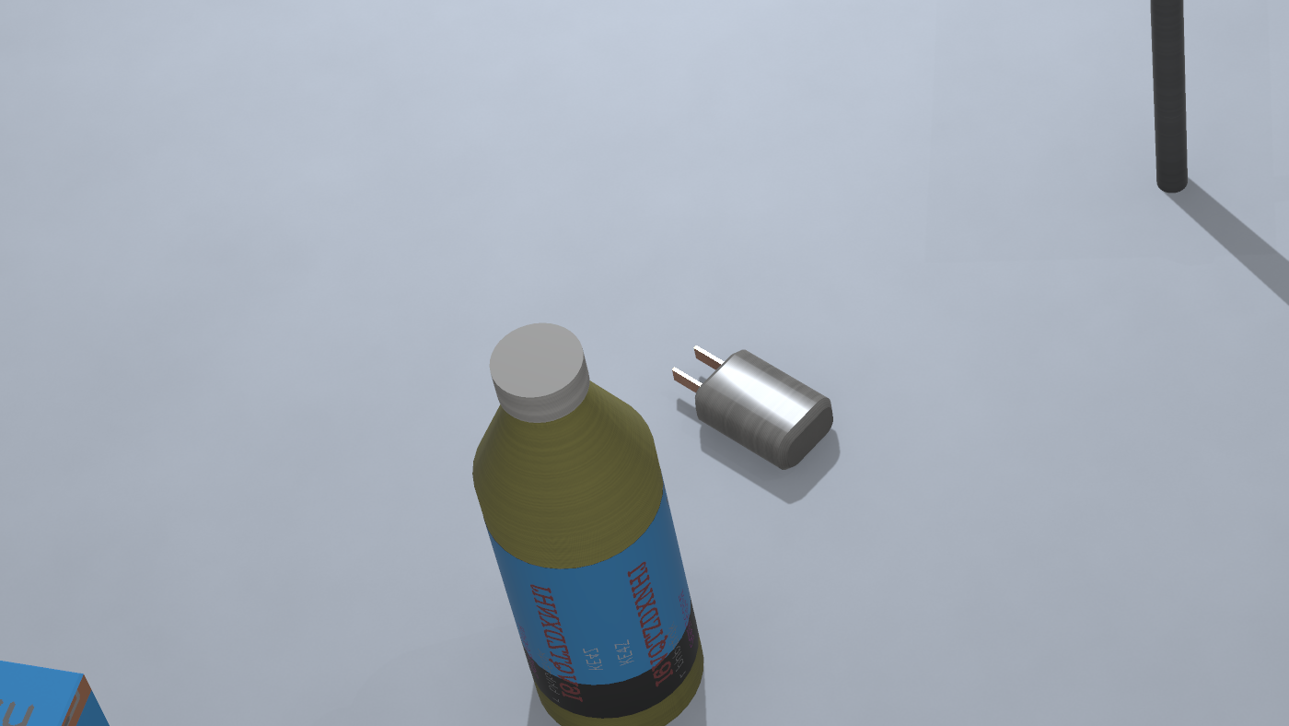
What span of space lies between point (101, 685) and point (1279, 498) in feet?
1.412

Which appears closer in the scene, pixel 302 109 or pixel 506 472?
pixel 506 472

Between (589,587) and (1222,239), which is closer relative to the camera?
(589,587)

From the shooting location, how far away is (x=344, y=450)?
49.77 inches

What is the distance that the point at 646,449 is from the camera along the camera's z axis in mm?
1082

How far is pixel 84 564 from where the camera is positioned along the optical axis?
1.248 m

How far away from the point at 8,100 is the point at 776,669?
0.450 m

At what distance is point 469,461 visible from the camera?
4.110 ft

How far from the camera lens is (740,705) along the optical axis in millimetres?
1167

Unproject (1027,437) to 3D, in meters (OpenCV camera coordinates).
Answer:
(0.141, 0.027, 1.222)

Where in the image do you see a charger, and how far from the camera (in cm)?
(760,406), 122.4 cm

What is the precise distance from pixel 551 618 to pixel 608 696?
0.047 m

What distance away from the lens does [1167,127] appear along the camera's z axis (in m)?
1.257

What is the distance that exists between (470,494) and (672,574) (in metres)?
0.144

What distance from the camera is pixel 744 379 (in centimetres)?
123.3

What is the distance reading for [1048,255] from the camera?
1.275 metres

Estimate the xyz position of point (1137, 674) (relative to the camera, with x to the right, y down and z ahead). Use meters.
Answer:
(0.171, 0.108, 1.152)

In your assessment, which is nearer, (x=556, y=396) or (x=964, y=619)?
(x=556, y=396)
